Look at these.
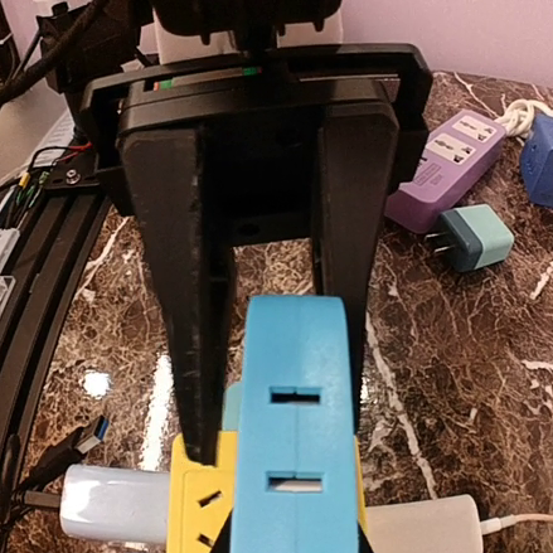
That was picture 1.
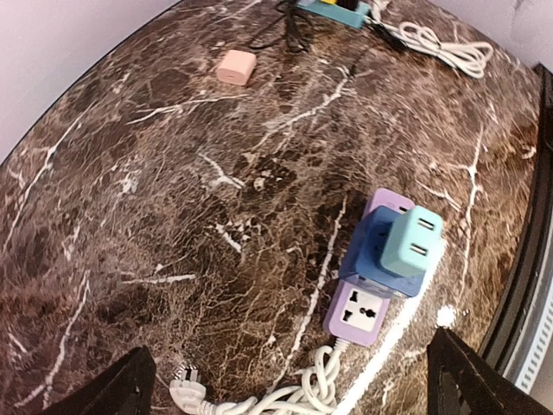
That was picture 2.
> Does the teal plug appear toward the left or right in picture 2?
right
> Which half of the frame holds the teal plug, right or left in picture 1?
right
